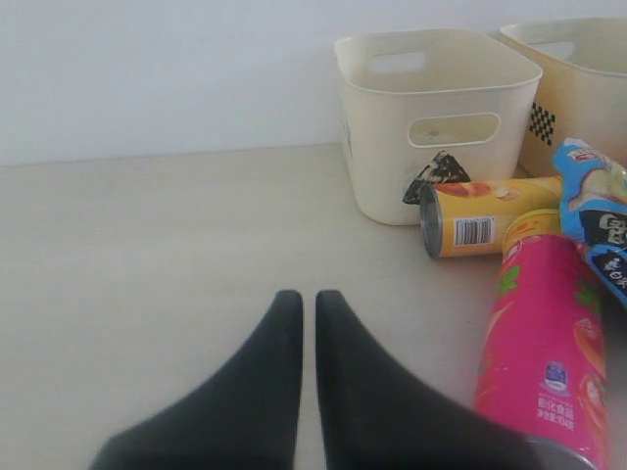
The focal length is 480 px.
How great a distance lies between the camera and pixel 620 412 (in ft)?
1.01

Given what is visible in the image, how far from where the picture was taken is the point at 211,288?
435mm

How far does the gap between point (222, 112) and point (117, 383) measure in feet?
1.33

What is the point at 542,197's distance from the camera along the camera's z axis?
1.323ft

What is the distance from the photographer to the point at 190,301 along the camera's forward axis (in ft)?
1.38

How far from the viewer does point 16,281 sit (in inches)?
17.99

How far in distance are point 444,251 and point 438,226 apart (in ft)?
0.07

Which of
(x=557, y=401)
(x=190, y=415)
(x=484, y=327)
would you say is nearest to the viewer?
(x=190, y=415)

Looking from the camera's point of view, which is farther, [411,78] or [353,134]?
[411,78]

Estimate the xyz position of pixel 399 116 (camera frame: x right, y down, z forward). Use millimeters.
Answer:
(76, -85, 422)

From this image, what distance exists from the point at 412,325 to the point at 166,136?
44.8cm

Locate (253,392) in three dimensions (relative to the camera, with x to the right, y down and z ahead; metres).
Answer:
(-0.009, 0.026, 0.071)

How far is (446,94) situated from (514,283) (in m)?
0.17

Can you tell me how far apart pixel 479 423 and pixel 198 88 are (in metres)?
0.63

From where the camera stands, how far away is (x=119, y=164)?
0.67 metres

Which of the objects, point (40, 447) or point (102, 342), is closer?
point (40, 447)

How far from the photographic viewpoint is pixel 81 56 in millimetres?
602

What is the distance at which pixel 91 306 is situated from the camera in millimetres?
423

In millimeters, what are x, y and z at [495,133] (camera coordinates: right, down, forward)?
(166, -72, 438)

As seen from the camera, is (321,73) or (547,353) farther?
(321,73)

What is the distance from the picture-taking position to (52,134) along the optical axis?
65.5cm

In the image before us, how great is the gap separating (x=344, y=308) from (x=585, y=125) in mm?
450

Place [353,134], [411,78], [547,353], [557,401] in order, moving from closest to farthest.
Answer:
1. [557,401]
2. [547,353]
3. [353,134]
4. [411,78]
